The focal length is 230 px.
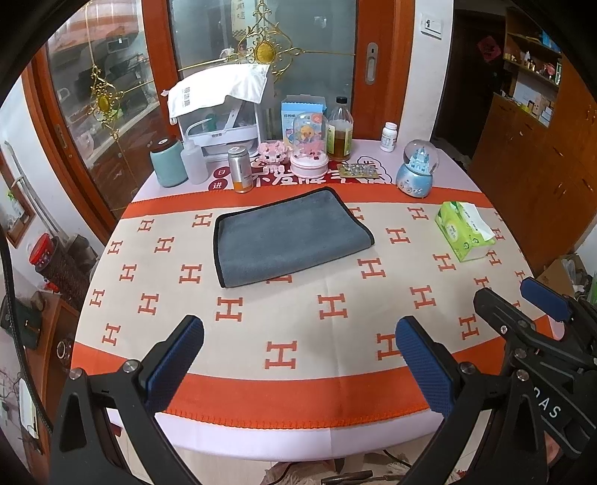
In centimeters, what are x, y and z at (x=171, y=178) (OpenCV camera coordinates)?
(-37.1, -22.1, 58.3)

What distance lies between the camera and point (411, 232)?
474mm

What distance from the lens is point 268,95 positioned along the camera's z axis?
1.963 feet

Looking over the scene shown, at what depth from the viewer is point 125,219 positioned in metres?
0.532

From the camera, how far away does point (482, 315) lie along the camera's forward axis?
0.111m

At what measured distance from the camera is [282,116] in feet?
1.922

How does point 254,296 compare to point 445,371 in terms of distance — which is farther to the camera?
point 254,296

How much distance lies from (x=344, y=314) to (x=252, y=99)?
1.814 feet

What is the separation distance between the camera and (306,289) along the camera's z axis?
0.397 meters

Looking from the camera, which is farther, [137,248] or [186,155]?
[186,155]

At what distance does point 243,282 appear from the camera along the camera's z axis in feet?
1.280

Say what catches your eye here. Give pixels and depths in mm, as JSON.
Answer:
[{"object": "grey towel", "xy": [287, 233], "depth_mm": 462}, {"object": "blue carton", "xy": [300, 108], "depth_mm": 556}, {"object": "teal canister", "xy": [168, 162], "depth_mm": 545}, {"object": "green tissue pack", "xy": [464, 229], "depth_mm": 398}, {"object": "white cloth", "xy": [218, 85], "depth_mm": 468}, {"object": "castle", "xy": [417, 169], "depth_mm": 505}]

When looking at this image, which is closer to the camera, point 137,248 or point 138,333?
point 138,333

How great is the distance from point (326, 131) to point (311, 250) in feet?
1.228

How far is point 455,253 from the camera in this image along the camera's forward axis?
0.433 meters

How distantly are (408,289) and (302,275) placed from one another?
0.202 meters

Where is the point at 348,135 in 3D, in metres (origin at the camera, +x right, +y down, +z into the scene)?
(0.147, -0.335, 0.585)

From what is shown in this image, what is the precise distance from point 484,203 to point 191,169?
913 mm
